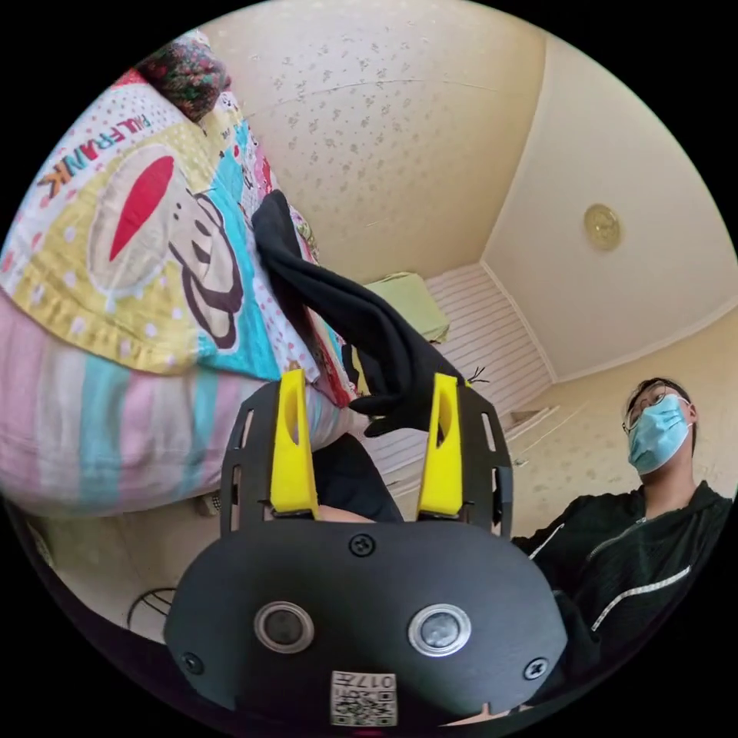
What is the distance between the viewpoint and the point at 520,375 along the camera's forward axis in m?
2.588

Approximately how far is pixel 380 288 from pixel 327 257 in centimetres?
79.3

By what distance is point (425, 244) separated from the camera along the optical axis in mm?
2252

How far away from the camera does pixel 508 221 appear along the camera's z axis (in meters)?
1.944

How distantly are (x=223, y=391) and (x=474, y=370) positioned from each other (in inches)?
115.67

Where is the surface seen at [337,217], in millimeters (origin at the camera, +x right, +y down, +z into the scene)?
(-300, -1358, 1549)

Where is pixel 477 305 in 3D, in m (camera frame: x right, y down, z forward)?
(1.483, -1.008, 2.795)

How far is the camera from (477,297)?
2807 millimetres

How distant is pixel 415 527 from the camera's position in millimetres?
49

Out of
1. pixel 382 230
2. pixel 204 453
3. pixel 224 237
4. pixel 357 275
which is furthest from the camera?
pixel 357 275

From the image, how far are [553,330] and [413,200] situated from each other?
87.50 inches

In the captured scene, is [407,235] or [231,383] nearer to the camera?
[231,383]

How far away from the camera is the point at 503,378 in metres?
2.617

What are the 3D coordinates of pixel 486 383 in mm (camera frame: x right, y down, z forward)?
(1496, 90, 2640)

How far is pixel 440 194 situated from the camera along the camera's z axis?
63.36 inches

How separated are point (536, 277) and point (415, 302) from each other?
1.581 m

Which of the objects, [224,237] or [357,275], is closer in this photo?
[224,237]

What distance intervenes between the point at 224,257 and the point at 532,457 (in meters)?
1.697

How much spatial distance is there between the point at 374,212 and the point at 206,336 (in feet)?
6.912

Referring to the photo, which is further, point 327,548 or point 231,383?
point 231,383

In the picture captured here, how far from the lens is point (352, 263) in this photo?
2150 millimetres

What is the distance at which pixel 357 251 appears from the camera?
79.44 inches

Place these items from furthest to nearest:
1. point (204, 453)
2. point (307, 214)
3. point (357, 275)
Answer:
point (357, 275), point (307, 214), point (204, 453)
